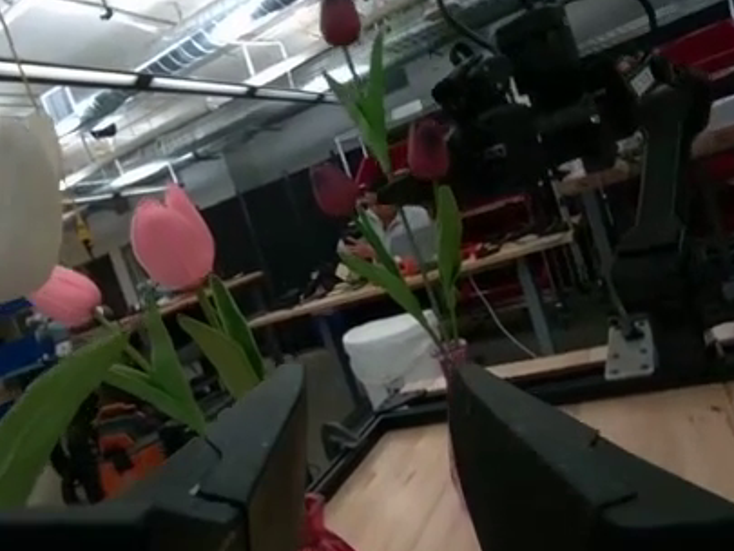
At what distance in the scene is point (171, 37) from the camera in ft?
13.378

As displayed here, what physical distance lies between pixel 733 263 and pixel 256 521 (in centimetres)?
340.4

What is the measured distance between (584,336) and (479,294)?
1.926 feet

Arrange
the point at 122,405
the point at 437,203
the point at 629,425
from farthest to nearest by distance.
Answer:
the point at 122,405 → the point at 629,425 → the point at 437,203

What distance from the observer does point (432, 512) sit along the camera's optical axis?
0.542 metres

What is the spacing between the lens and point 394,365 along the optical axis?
2604mm

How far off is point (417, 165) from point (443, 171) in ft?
0.069

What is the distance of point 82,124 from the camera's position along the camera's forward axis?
4.841 m

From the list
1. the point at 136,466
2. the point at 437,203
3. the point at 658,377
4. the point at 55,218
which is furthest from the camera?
the point at 136,466

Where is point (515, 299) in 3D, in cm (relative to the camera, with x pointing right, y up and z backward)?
(81.1, -13.6, -326.7)

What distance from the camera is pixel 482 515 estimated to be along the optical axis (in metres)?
0.091

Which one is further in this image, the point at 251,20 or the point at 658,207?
the point at 251,20

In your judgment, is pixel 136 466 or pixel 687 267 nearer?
pixel 687 267

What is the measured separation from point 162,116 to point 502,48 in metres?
4.935

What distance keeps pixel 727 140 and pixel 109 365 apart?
280.5 centimetres

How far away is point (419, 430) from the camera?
2.453 feet

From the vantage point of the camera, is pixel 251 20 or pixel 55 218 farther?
pixel 251 20

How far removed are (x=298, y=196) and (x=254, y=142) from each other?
3.493 feet

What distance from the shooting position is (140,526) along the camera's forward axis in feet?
0.110

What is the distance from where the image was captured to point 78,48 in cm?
386.4

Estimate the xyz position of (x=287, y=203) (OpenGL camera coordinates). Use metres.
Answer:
(-0.590, 0.523, -4.297)

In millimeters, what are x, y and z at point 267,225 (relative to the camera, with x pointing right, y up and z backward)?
(-743, 367, -4331)

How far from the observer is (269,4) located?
4026mm
